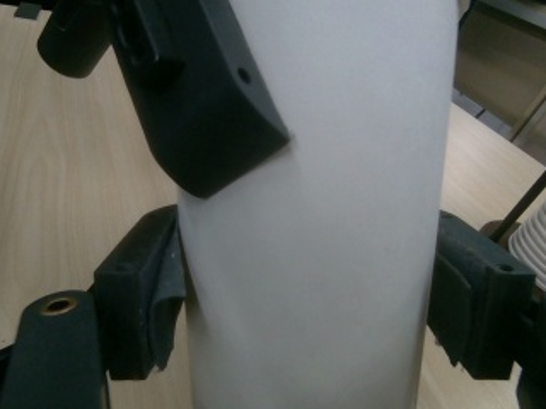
Operator: I need the actual distance from the cup wall at <328, 212> to the surface at <40, 244>, not the on-screen one.
Robot: About 176 millimeters
Operator: how much further is the surface at <5, 300> than the cup wall at <328, 212> from the cam
Robot: About 95 millimeters
Operator: Roughly how far is the surface at <5, 300> from the surface at <505, 174> in the actual scene?
Robot: About 451 millimeters
